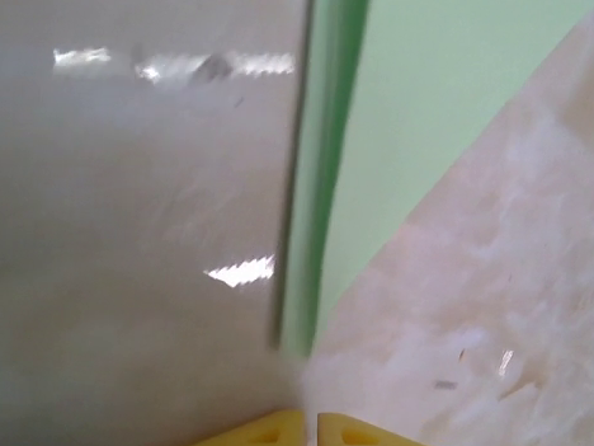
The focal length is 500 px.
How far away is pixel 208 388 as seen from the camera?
80 millimetres

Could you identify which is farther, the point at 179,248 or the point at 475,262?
the point at 475,262

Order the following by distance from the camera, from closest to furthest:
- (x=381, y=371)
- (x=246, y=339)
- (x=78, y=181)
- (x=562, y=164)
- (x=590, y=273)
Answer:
(x=78, y=181)
(x=246, y=339)
(x=381, y=371)
(x=562, y=164)
(x=590, y=273)

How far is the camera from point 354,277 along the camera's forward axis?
93 mm

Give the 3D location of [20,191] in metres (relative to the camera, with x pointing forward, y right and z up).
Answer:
(0.058, -0.032, 0.004)

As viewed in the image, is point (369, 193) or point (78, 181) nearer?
point (78, 181)

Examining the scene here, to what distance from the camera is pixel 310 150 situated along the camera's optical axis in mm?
80

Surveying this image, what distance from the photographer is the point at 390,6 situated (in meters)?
0.08

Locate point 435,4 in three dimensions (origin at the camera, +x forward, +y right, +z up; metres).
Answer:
(0.088, 0.024, 0.038)

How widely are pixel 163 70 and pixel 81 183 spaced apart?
0.68 inches

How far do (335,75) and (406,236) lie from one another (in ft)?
0.12

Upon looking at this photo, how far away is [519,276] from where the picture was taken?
0.13 meters

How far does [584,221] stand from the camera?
0.14 m

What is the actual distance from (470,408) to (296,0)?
0.363 ft

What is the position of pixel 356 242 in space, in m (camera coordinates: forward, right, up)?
(0.091, 0.011, -0.004)

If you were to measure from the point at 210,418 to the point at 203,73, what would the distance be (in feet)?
0.18

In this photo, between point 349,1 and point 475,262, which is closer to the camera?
point 349,1

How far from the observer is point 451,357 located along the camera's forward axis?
119mm

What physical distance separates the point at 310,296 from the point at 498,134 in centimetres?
5.6

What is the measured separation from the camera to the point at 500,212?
11.6 cm

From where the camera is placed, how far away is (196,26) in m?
0.07

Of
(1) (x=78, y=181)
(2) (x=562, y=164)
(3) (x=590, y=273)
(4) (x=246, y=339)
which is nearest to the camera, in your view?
(1) (x=78, y=181)
